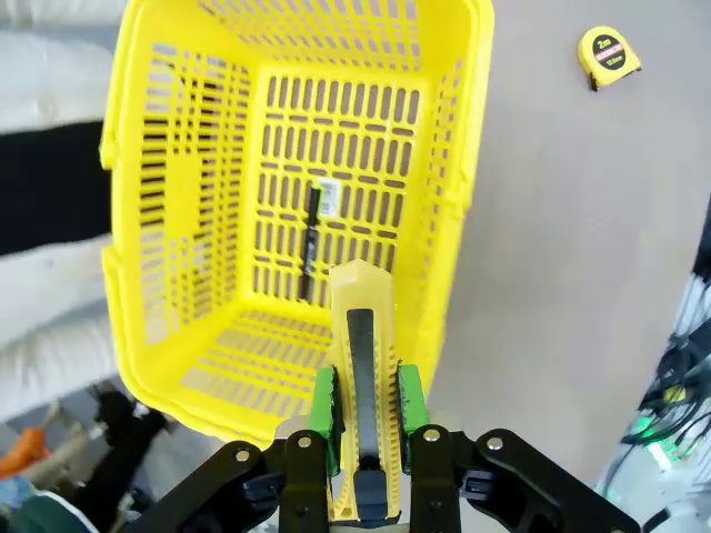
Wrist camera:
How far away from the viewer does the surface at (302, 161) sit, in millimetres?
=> The surface at (302, 161) sits about 413 millimetres away.
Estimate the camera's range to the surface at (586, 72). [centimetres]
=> That's 33.2 centimetres.
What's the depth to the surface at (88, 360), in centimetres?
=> Roughly 44.7 centimetres.
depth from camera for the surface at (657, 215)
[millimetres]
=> Depth: 356 millimetres.
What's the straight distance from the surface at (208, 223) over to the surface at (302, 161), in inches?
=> roughly 4.6 inches
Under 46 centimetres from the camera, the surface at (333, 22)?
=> Yes.
